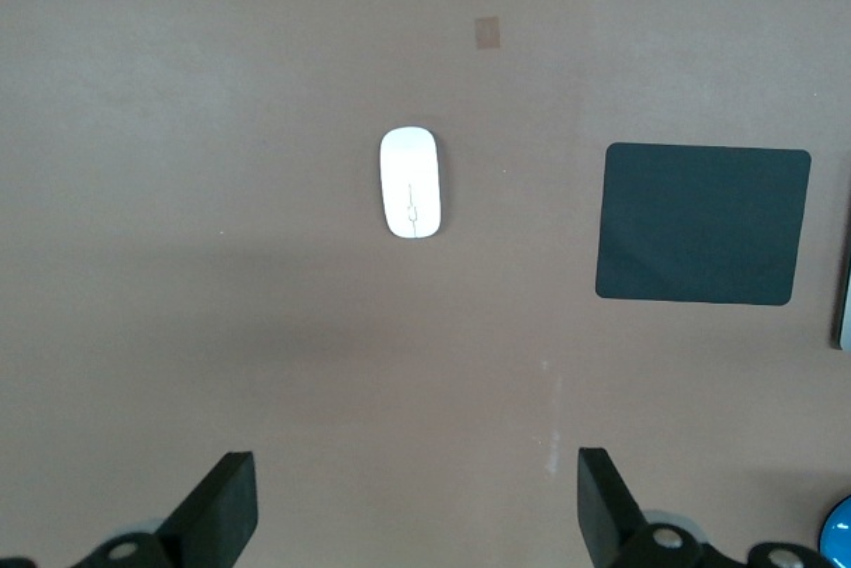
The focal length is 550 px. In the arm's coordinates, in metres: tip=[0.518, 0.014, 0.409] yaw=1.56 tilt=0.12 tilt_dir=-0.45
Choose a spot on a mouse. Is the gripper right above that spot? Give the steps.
Mouse: pixel (410, 184)
Going straight down, the gripper lands at: (463, 236)
Offset right in the picture: about -0.053 m
Offset up in the picture: about 0.055 m
Picture right, in the arm's axes = (cos(yaw), sin(yaw)) = (cos(1.56), sin(1.56)) = (0.011, 1.000)
Picture up, in the arm's axes = (-sin(yaw), cos(yaw)) = (-1.000, 0.011)
Move = offset right * picture right + offset up * picture up = -0.053 * (0.011, 1.000) + 0.055 * (-1.000, 0.011) = (-0.056, -0.052) m
New position = tip + move = (0.518, 0.014) + (-0.056, -0.052) = (0.462, -0.038) m
Distance to move = sqrt((-0.056)^2 + (-0.052)^2) = 0.076 m
Lined up (within 0.02 m)? 0.076 >= 0.02, so no
